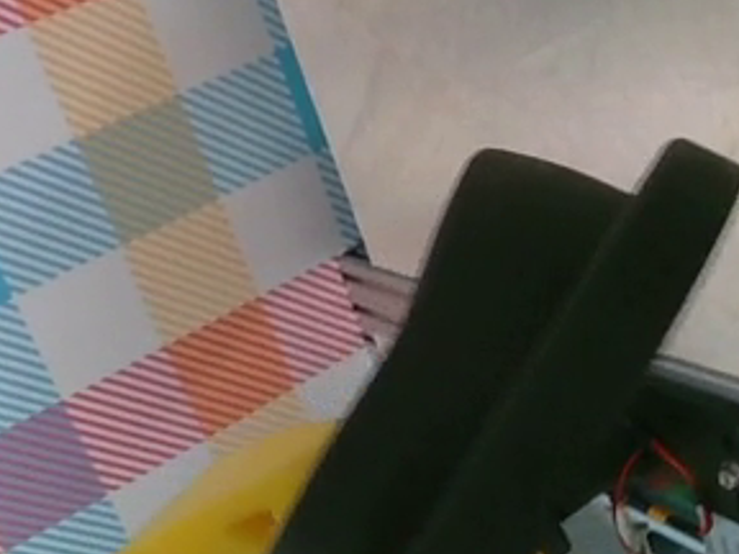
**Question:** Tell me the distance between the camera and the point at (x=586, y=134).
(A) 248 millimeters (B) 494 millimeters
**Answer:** (B)

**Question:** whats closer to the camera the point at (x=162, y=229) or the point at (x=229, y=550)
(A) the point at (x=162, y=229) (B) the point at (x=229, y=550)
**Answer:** (B)

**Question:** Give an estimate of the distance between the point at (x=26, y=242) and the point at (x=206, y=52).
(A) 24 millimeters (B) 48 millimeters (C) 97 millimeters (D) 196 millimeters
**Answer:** (D)

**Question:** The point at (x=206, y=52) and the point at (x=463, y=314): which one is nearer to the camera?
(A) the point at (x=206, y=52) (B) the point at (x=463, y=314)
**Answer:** (B)

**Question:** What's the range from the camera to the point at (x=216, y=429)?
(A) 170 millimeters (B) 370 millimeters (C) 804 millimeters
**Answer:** (C)

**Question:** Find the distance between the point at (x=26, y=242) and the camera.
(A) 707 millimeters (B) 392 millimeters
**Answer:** (A)

